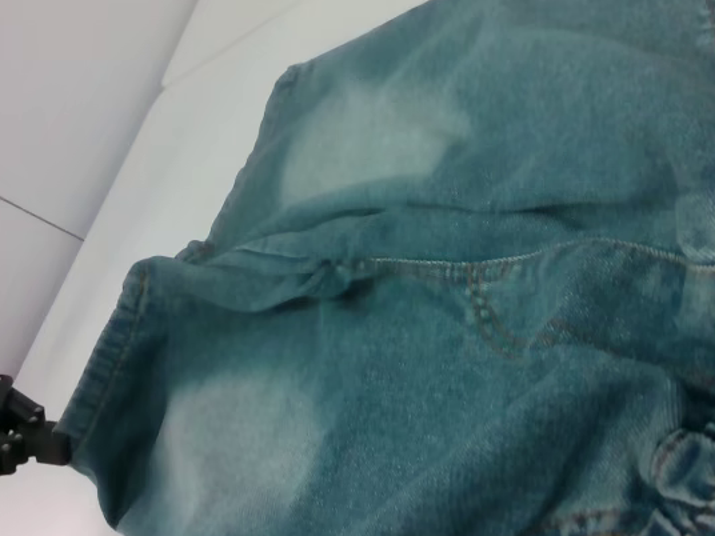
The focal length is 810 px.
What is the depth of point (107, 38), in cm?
94.5
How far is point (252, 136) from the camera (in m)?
0.641
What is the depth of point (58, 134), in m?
0.916
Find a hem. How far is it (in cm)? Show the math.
Location: (118, 336)
Opposite edges: (70, 441), (146, 275)
Size in pixels = sqrt((146 - 70)^2 + (441 - 275)^2) = 183 px
True size: about 12.2 cm
Depth = focal length * true size / size in pixels = 810 * 12.2 / 183 = 54.0 cm
